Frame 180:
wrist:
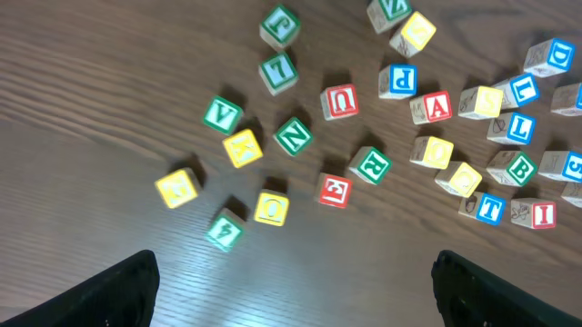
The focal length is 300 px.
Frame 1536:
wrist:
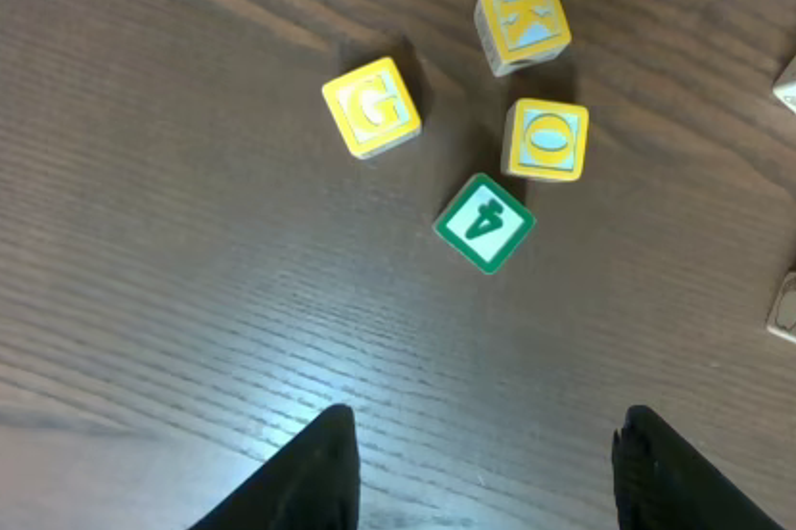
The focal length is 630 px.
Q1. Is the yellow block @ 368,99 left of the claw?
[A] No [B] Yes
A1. [B]

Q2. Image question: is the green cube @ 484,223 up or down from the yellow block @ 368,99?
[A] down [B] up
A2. [A]

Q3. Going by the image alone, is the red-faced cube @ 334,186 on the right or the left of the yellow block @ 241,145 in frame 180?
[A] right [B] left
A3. [A]

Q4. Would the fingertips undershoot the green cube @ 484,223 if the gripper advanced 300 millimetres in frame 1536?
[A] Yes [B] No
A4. [B]

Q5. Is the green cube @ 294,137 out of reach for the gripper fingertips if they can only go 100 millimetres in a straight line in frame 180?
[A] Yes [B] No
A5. [A]

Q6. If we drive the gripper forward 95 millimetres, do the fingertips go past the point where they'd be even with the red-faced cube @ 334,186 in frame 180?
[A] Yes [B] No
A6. [B]

